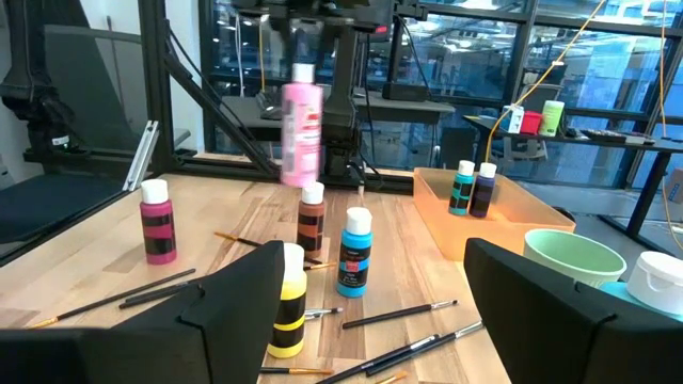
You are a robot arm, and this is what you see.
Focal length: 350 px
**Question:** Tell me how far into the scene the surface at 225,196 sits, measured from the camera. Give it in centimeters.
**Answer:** About 63.6 centimeters from the camera.

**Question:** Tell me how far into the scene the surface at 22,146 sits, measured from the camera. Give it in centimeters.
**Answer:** About 70.7 centimeters from the camera.

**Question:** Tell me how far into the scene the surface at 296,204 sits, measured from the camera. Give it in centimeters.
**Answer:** About 63.5 centimeters from the camera.

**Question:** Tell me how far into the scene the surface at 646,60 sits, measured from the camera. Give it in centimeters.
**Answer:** About 338.4 centimeters from the camera.

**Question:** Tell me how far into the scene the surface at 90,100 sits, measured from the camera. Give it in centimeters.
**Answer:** About 157.1 centimeters from the camera.

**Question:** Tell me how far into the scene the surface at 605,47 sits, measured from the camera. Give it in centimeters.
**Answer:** About 336.8 centimeters from the camera.

